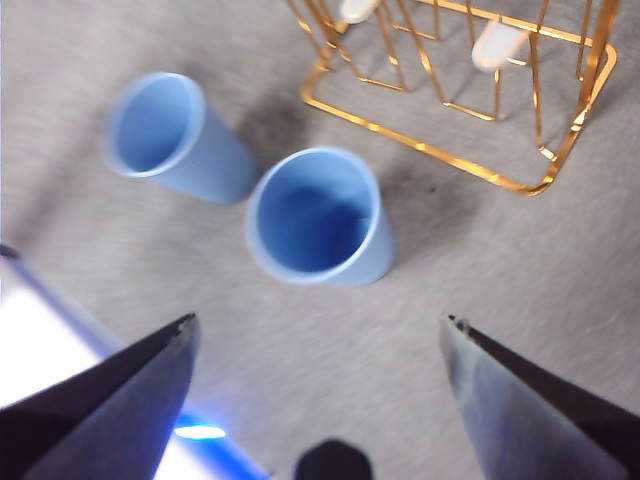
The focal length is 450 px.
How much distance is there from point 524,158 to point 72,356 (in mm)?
440

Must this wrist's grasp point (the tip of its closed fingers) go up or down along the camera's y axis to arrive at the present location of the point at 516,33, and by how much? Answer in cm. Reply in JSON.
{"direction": "up", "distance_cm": 12.4}

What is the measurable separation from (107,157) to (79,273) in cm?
12.7

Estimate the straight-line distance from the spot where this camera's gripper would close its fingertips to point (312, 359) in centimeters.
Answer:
24.3

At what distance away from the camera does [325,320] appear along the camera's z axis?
0.36 meters

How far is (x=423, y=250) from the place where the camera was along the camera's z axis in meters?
0.35

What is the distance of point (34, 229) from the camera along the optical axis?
0.50m

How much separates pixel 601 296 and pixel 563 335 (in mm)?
36

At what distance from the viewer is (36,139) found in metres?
0.54

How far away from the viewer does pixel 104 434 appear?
0.05 meters

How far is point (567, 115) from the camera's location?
13.14 inches

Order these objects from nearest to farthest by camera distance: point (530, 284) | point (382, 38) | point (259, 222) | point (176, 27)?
point (259, 222), point (530, 284), point (382, 38), point (176, 27)

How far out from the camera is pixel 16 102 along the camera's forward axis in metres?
0.57

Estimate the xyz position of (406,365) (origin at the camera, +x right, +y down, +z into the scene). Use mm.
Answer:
(58, 93, 331)

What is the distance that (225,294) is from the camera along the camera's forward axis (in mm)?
397

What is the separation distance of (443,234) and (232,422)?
30.5 cm

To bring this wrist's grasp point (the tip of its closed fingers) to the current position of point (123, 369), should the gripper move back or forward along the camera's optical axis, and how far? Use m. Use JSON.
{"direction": "back", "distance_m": 0.043}

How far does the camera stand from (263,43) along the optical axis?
1.480ft

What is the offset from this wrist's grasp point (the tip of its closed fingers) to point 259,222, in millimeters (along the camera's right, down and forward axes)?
(-44, -40, 161)

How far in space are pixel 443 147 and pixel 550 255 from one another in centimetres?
11.5

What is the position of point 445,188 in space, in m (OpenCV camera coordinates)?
(0.092, -0.039, 0.352)

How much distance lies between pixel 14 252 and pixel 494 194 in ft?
1.64

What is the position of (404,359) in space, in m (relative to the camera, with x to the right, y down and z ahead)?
(0.056, 0.089, 0.332)

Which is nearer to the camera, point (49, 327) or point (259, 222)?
point (259, 222)

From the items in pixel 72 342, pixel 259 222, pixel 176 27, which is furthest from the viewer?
pixel 176 27

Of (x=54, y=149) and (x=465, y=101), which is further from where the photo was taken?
(x=54, y=149)
